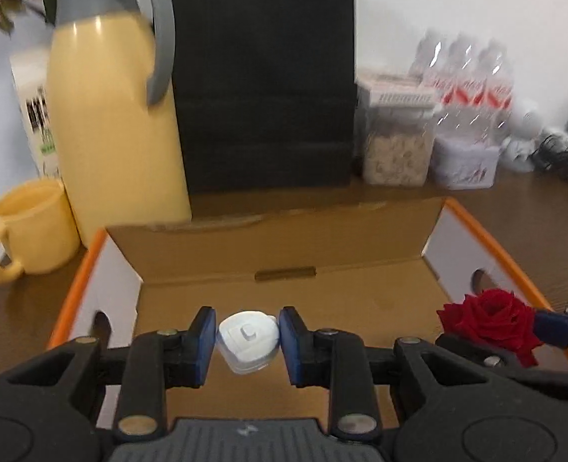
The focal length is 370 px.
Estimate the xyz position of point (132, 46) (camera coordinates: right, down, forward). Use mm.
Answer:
(-136, -171, 295)

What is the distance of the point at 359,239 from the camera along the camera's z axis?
1.152 ft

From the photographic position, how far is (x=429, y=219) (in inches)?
13.86

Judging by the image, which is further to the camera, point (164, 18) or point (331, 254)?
point (331, 254)

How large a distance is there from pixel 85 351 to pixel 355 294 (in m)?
0.28

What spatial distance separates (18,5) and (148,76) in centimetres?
23.5

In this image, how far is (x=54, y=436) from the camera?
48 millimetres

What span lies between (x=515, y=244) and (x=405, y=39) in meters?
0.36

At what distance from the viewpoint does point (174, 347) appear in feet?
0.33

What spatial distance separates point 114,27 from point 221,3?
0.535 feet

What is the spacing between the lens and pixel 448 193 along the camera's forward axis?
50.7 centimetres

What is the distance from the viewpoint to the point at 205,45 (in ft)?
1.37

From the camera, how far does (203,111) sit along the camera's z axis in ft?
1.50

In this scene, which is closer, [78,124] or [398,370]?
[398,370]

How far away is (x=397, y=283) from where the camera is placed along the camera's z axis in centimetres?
34.7

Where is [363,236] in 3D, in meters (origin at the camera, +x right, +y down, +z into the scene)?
(0.076, 0.005, 0.350)

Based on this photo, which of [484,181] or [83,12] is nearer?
[83,12]

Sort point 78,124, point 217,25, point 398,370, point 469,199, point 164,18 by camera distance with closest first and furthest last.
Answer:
point 398,370
point 164,18
point 78,124
point 217,25
point 469,199

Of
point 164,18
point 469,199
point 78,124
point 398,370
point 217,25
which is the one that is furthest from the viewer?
point 469,199

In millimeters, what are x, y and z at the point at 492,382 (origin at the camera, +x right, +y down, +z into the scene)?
(49, 35, 71)

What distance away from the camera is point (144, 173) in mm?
352

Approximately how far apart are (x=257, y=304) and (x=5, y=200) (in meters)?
0.32

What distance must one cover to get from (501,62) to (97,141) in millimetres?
622
